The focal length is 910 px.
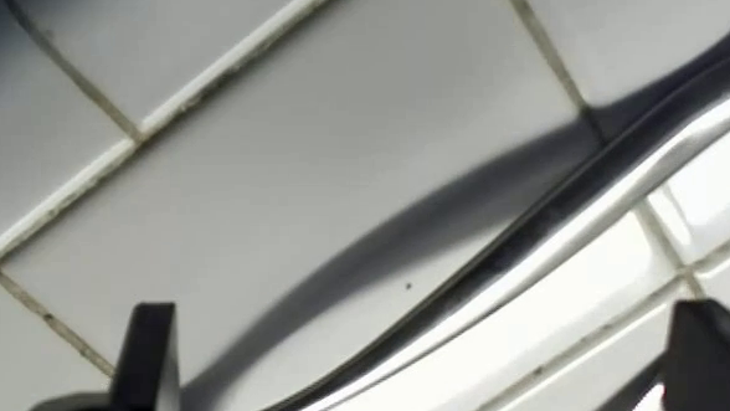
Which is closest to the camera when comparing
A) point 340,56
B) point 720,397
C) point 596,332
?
point 720,397

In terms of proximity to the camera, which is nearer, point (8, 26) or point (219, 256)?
point (8, 26)

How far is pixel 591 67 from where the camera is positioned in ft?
0.613

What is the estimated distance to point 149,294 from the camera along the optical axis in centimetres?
18.5

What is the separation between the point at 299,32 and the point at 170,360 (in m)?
0.066

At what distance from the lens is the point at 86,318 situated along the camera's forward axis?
184mm

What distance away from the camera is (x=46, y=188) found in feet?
0.549

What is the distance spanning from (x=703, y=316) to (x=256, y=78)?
87mm

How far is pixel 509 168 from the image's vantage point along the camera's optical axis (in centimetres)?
19.3

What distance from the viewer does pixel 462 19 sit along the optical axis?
6.87 inches

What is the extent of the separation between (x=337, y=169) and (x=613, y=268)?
72 millimetres

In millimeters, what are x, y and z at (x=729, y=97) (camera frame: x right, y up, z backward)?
(72, 21, -192)

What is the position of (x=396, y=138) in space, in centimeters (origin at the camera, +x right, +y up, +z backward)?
(0.6, 1.3, -18.3)

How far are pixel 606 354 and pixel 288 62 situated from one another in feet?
0.363

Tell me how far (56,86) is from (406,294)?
0.088 meters

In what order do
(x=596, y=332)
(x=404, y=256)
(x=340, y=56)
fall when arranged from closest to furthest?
(x=340, y=56), (x=404, y=256), (x=596, y=332)

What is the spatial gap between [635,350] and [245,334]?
96 mm

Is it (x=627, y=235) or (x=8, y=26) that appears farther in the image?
(x=627, y=235)

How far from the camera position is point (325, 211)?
0.187 meters

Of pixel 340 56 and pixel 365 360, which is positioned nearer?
pixel 340 56

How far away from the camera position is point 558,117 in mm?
190

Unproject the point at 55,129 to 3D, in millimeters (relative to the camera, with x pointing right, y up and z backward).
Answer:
(-57, 14, -163)

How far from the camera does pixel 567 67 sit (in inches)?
7.31
